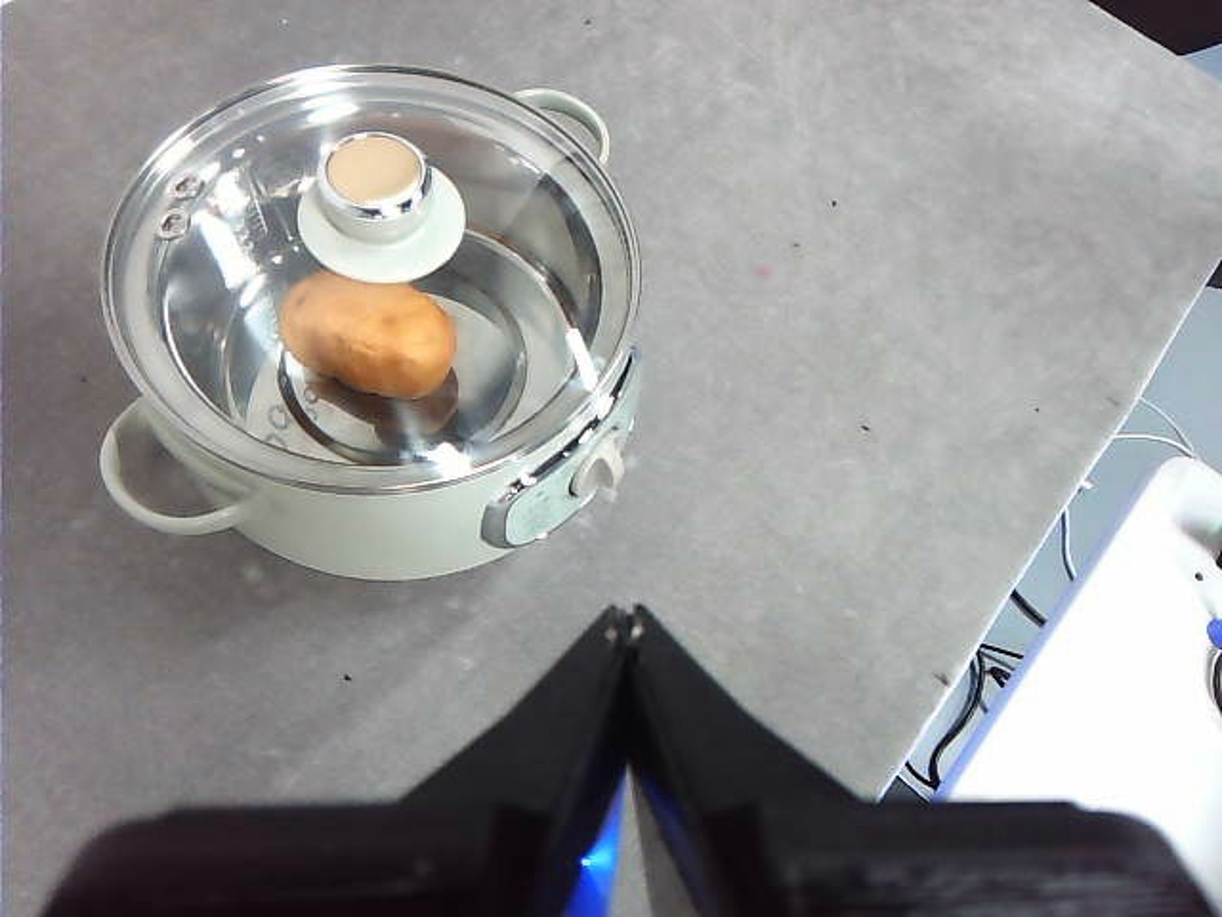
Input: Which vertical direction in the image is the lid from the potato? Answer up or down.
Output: up
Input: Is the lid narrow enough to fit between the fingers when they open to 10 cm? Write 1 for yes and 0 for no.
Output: 0
